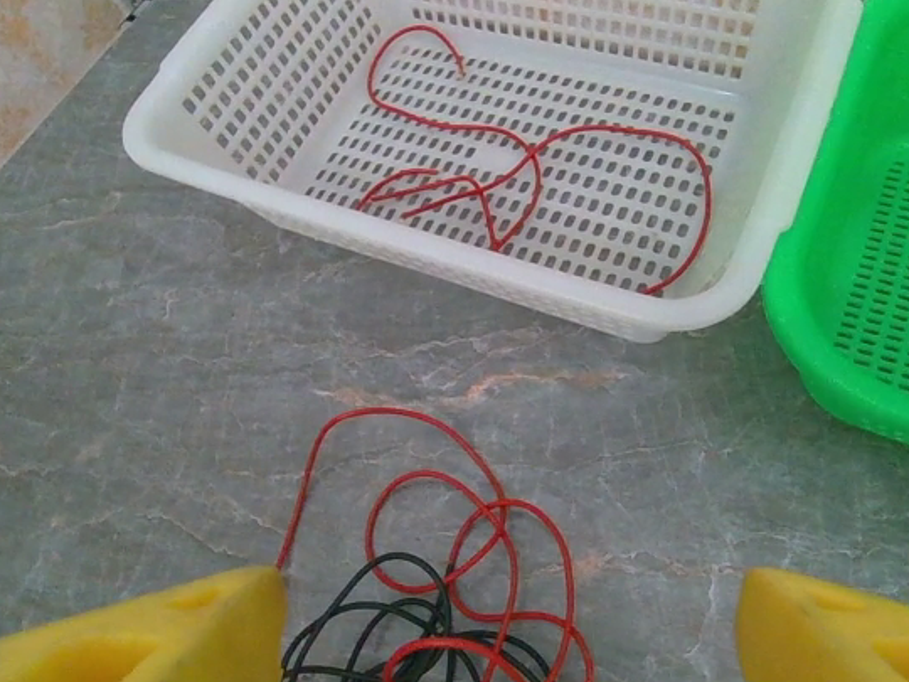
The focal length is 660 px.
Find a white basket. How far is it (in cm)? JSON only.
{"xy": [717, 49], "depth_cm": 41.6}
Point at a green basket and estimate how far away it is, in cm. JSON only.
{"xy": [904, 273], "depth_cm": 36.2}
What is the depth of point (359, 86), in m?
0.48
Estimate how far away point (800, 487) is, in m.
0.33
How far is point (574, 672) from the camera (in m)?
0.31
